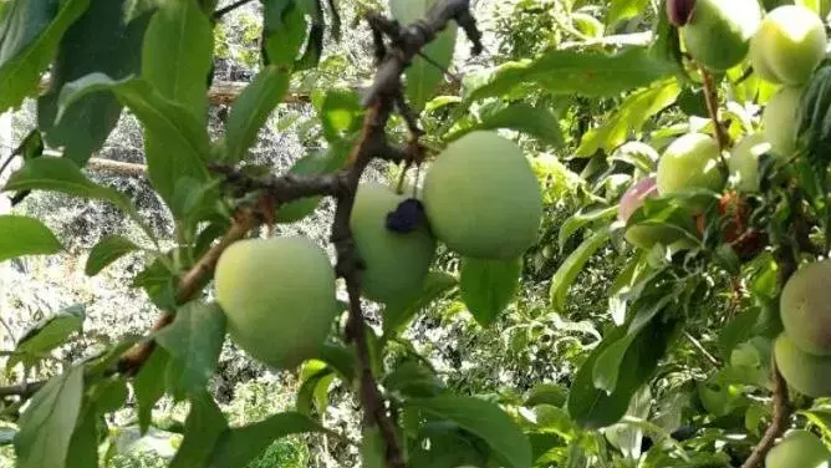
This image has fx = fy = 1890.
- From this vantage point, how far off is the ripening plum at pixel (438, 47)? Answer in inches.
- About 26.6 in from the camera.
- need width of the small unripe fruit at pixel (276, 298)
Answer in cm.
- 4.0 cm wide.
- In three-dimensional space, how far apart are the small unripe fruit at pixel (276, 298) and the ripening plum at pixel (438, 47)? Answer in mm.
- Around 154 mm, point to point.
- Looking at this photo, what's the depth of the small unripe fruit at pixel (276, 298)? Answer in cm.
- 56.8 cm, roughly.
